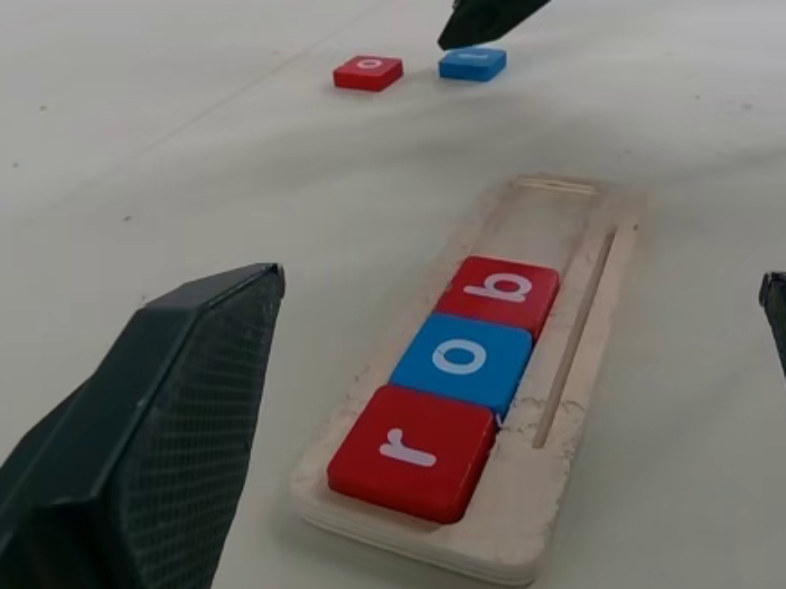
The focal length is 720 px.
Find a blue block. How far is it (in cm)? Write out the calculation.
Position in the image: (467, 361)
Edges: (411, 342), (521, 375)
Size in the image = sqrt((521 - 411)^2 + (375 - 342)^2) = 115 px
Actual size ≈ 3.3 cm
Distance from the camera = focal length * actual size / size in the image = 720 * 3.3 / 115 = 20.7 cm
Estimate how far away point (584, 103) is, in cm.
37.6
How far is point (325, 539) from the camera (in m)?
0.169
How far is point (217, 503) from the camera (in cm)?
7.7
